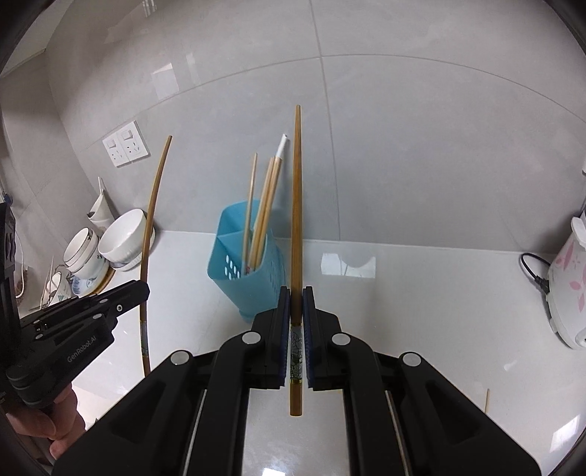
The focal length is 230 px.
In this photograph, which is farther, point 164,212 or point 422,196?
point 164,212

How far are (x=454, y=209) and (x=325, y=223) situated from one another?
0.805 ft

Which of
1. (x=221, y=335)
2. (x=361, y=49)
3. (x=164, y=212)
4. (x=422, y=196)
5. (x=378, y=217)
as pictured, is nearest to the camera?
(x=361, y=49)

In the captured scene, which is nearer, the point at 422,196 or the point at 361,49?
the point at 361,49

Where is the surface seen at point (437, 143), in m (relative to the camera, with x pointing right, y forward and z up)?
(0.205, 0.258, 0.136)

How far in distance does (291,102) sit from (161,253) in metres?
0.499

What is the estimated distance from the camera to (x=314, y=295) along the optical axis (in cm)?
38.5

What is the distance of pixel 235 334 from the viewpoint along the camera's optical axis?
0.355 m

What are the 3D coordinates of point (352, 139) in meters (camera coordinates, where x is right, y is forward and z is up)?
(0.085, 0.298, 0.141)

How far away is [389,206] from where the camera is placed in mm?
362

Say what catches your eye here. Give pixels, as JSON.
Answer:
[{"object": "floral rice cooker", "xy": [569, 282]}]

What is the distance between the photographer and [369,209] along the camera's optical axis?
0.379m

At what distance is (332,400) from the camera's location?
25.4 centimetres

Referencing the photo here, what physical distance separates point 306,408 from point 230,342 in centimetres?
26.9

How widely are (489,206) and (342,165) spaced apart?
281 millimetres

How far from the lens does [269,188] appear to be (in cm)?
30.8

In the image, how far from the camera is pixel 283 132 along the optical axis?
31.7 centimetres

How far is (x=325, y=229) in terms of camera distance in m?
0.444
